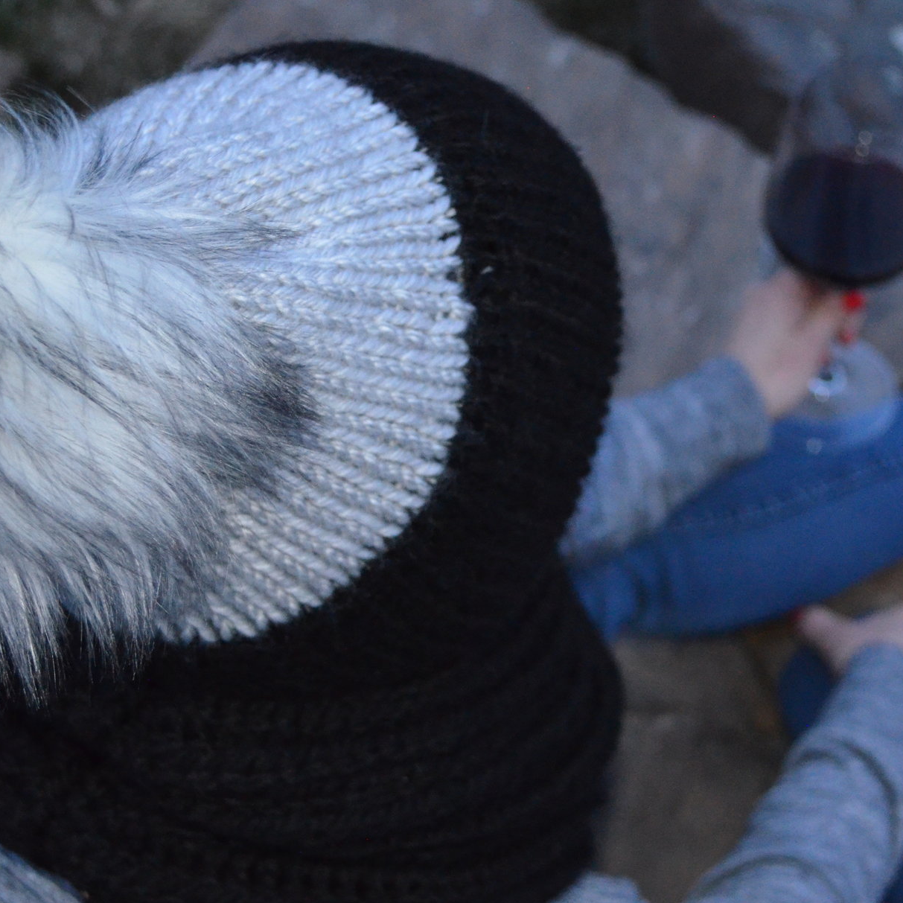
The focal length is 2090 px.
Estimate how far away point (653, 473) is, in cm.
100.7
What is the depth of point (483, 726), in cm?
77.2
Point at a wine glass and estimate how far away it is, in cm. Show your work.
Pixel: (852, 222)
Edge pixels: (837, 445), (866, 43)
Span in pixels = √((866 - 837)² + (445 - 43)²) = 403 px
Actual span ≈ 19.6 cm
Distance from the camera = focal length × actual span / span in pixels = 2090 × 19.6 / 403 = 101.6 cm
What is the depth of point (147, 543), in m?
0.671
